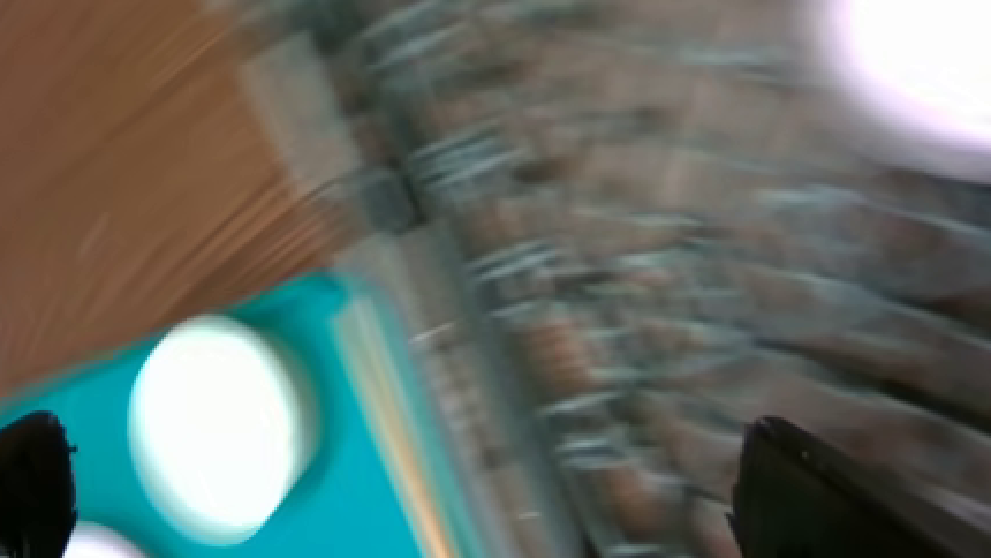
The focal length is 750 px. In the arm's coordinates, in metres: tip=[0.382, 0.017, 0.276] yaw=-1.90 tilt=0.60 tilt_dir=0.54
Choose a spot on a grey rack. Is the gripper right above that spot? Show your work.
Grey rack: at (662, 231)
Going straight down, the gripper lands at: (686, 233)
Error right in the picture ≈ -0.010 m
Error up in the picture ≈ 0.001 m
Picture right, in the arm's axes = (cos(yaw), sin(yaw)) = (cos(-1.90), sin(-1.90)) = (-0.323, -0.946)
Picture up, in the arm's axes = (-sin(yaw), cos(yaw)) = (0.946, -0.323)
Move = error right × picture right + error up × picture up = -0.010 × (-0.323, -0.946) + 0.001 × (0.946, -0.323) = (0.004, 0.009) m
Goal = tip + move = (0.382, 0.017) + (0.004, 0.009) = (0.386, 0.026) m
Distance to move = √(0.004² + 0.009²) = 0.010 m
Lined up (within 0.02 m)? 0.010 < 0.02, so yes
